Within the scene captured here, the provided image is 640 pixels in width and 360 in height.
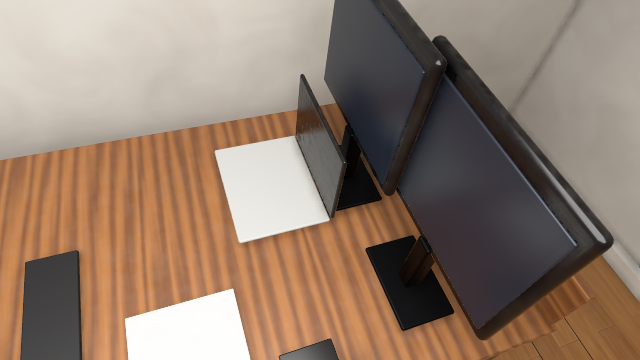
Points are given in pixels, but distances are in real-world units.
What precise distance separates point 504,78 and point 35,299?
2.557 metres

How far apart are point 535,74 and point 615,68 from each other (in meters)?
0.515

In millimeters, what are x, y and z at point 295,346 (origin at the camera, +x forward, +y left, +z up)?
(1182, 68, -461)

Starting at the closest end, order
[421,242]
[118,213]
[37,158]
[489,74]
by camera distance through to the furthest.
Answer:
[421,242]
[118,213]
[37,158]
[489,74]

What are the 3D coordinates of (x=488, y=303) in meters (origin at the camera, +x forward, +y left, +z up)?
(0.918, -0.363, -0.266)

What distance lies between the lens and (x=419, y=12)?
1.969m

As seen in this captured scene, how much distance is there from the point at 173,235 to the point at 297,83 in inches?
40.07

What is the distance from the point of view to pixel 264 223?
4.573 ft

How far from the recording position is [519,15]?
7.245 feet

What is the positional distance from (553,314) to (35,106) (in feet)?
6.527

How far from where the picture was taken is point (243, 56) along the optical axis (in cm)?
183.1

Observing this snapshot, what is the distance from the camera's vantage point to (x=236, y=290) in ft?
4.141

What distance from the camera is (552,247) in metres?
0.714

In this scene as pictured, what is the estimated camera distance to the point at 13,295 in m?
1.189

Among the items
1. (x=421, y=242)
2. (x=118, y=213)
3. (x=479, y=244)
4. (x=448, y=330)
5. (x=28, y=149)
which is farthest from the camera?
(x=28, y=149)

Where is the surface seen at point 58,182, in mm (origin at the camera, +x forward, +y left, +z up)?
(1425, 874, -8)

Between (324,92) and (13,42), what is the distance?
4.213ft

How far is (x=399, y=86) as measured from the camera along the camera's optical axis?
1002mm

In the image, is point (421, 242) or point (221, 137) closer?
point (421, 242)

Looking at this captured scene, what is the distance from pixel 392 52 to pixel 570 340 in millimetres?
1851

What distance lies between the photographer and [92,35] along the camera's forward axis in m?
1.540

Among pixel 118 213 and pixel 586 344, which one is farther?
pixel 586 344

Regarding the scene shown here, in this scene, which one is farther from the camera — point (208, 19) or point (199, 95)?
point (199, 95)
